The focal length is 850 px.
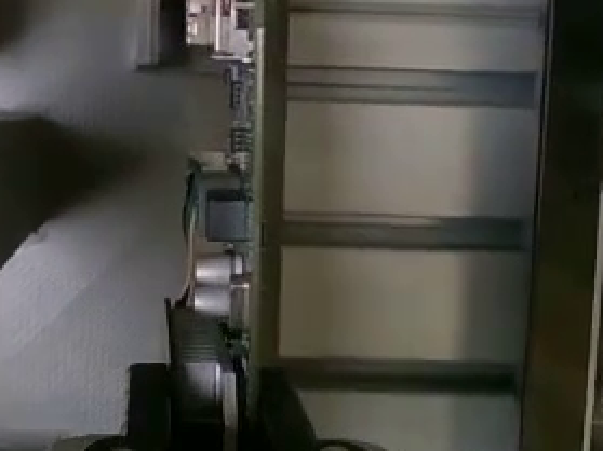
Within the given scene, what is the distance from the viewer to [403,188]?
0.778 ft

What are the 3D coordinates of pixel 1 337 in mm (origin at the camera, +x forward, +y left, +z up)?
(216, 78, -30)

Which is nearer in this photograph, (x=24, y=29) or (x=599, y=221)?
(x=24, y=29)

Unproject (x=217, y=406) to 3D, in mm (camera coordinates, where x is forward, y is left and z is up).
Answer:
(137, 14, -28)

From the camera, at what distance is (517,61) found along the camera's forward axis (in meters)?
0.237

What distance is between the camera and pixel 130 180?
0.714 feet

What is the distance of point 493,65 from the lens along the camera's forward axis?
0.236 metres

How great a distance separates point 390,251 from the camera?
0.239m

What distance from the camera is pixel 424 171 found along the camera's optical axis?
238 mm

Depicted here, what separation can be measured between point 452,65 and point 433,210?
0.128 ft

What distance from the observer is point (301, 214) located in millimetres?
234

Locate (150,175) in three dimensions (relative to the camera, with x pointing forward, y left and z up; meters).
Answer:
(0.219, 0.039, 0.013)

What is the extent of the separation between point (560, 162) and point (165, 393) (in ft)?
0.433

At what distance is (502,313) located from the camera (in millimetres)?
246

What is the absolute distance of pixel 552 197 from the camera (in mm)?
227

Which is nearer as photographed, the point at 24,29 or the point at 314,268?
the point at 24,29

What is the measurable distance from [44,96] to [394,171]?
9.5cm

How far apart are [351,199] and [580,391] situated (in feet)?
0.242

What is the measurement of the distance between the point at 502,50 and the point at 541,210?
4.4 cm

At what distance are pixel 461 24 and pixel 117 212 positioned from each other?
104 millimetres
